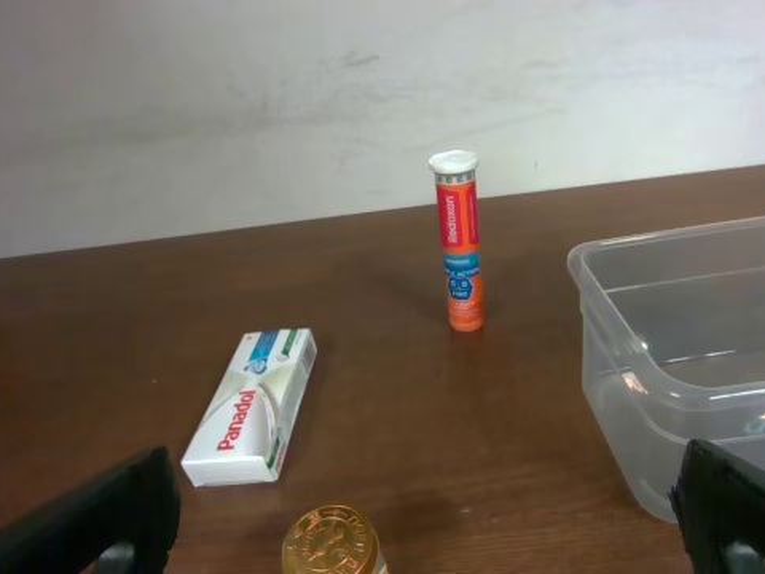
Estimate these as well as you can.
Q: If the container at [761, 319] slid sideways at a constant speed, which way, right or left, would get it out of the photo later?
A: Left
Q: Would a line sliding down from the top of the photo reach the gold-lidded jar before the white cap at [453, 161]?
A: No
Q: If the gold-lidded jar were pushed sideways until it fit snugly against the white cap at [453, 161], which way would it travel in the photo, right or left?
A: Right
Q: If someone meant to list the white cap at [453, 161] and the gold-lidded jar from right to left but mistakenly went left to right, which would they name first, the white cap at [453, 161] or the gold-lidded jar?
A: The gold-lidded jar
